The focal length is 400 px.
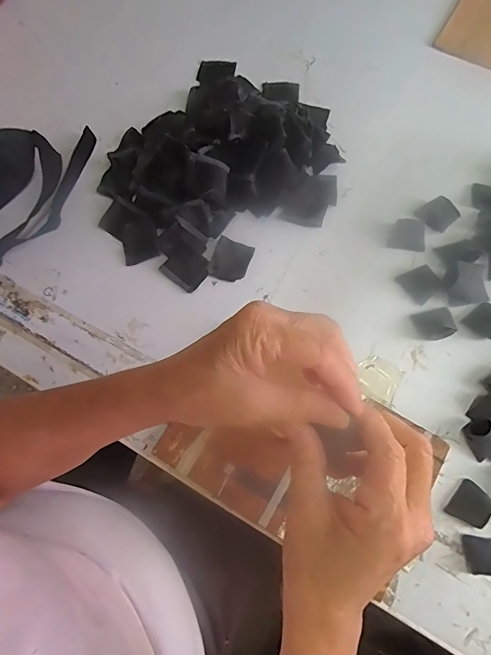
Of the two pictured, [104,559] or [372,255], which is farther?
[372,255]

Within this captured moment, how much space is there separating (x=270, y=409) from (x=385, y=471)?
0.063 m

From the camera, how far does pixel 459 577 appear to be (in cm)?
41.7

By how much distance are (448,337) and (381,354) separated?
87 mm

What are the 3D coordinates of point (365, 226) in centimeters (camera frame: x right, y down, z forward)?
(15.5, -13.2, 53.7)

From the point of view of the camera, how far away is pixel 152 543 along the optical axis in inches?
16.91

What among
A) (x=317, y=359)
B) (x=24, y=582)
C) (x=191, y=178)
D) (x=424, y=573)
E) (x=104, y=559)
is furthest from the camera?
(x=191, y=178)

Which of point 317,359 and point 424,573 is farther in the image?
point 424,573

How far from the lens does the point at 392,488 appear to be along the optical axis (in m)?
0.193

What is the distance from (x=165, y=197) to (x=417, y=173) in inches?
13.56

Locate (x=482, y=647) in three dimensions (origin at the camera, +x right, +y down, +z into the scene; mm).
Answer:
(232, 315, 398)

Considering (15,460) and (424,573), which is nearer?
(15,460)

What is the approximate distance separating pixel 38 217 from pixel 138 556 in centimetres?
42.5

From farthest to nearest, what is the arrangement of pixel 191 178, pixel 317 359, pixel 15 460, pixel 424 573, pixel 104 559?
pixel 191 178 → pixel 424 573 → pixel 104 559 → pixel 15 460 → pixel 317 359

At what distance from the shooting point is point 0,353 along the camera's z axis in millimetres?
472

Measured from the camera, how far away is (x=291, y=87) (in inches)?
23.98

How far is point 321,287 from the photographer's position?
0.519m

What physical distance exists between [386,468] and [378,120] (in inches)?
22.18

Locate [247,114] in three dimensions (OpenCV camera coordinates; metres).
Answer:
(0.000, -0.263, 0.504)

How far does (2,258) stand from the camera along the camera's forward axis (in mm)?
496

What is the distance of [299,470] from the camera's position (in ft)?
0.714

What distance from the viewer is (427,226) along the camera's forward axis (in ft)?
1.759

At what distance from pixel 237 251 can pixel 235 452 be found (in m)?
0.248
